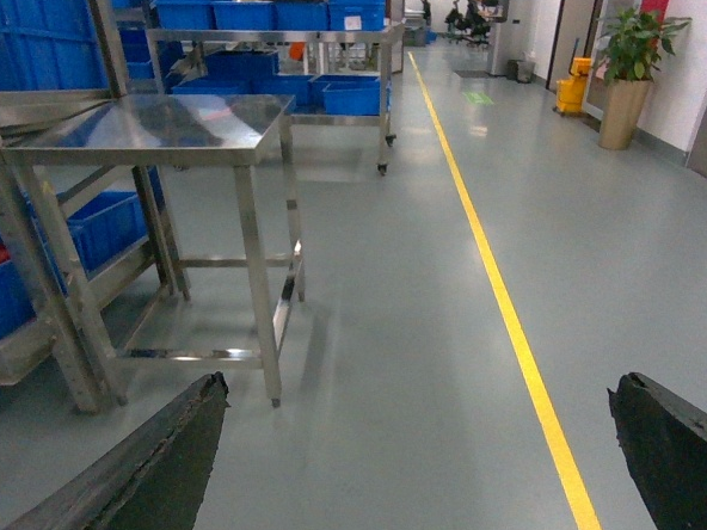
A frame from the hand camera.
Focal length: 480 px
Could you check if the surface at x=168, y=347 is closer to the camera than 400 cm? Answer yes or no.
yes
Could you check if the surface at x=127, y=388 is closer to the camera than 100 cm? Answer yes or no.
no
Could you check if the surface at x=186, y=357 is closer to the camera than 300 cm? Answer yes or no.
yes
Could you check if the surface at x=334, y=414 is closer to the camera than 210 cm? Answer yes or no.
yes
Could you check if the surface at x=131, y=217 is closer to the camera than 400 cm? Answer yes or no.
yes
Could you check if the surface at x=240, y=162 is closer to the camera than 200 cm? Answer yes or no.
yes
